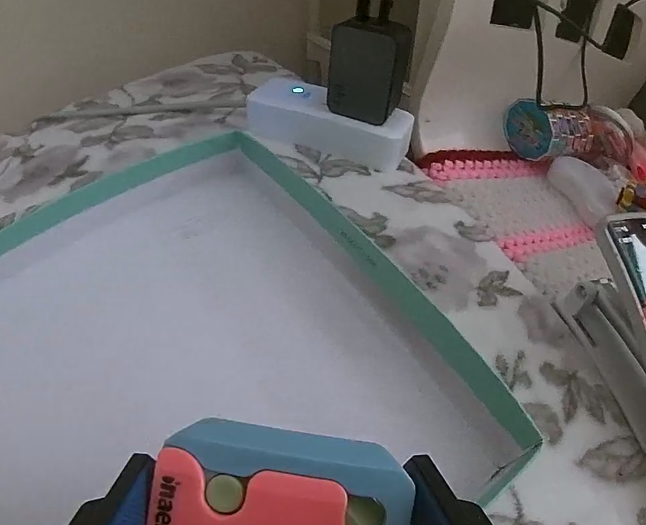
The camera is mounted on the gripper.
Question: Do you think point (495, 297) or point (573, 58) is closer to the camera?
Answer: Point (495, 297).

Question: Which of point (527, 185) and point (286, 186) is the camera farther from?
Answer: Point (527, 185).

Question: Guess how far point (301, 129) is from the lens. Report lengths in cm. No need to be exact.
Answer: 28 centimetres.

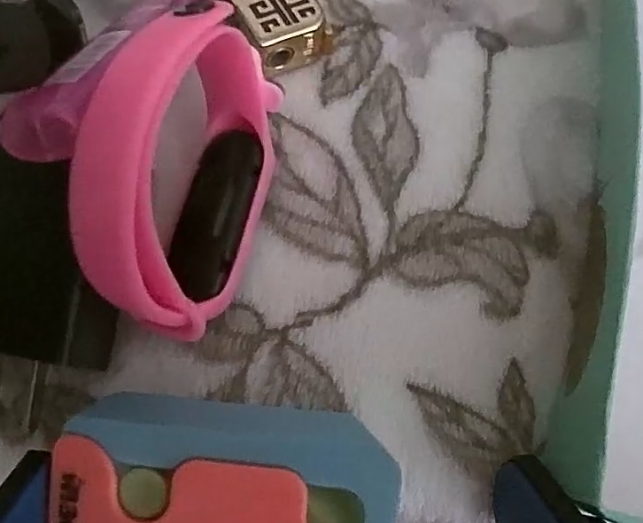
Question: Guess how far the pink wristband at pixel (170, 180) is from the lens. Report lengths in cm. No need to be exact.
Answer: 13 centimetres.

